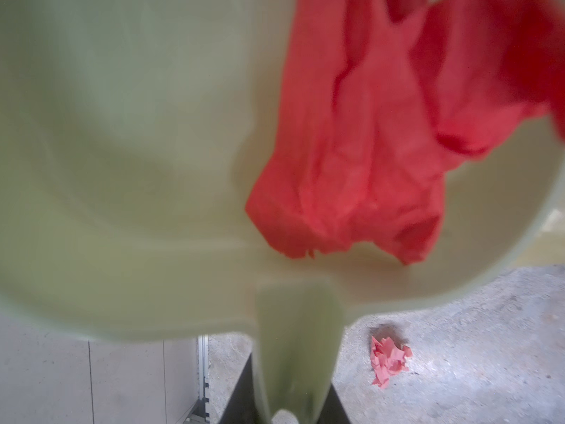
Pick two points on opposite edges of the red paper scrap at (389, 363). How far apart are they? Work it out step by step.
True size ≈ 4.7 cm
Edges: (371, 362), (405, 364)
Size in pixels = √((405 - 371)² + (364 - 362)²) = 34 px
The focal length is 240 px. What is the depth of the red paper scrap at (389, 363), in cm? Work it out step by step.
Distance from the camera = focal length × true size / size in pixels = 240 × 4.7 / 34 = 33.2 cm
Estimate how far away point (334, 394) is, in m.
0.067
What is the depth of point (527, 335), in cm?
29.5
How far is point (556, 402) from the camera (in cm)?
29.0
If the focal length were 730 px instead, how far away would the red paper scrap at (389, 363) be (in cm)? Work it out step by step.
Distance from the camera = focal length × true size / size in pixels = 730 × 4.7 / 34 = 100.9 cm
